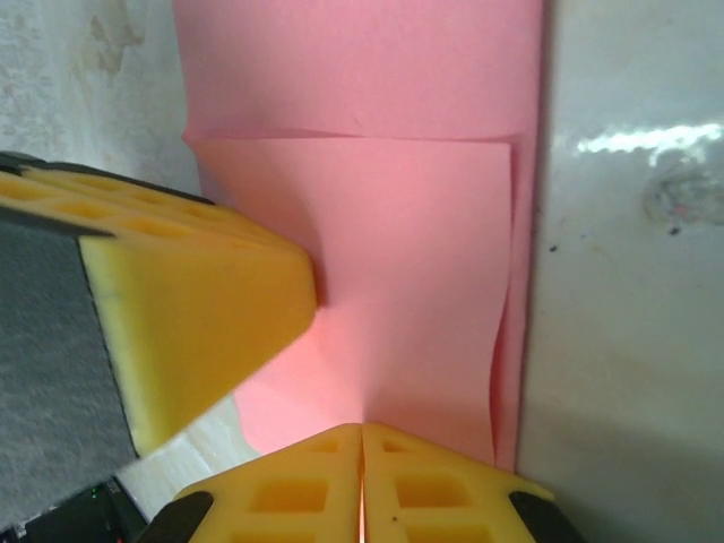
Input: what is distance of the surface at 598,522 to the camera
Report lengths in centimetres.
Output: ~6.0 cm
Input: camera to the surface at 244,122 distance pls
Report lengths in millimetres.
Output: ~97 mm
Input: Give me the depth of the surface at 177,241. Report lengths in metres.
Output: ~0.064 m
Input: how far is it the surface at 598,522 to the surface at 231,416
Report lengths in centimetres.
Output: ~11.8 cm
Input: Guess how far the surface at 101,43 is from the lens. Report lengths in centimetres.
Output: ~14.8 cm
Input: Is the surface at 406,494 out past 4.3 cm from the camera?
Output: yes
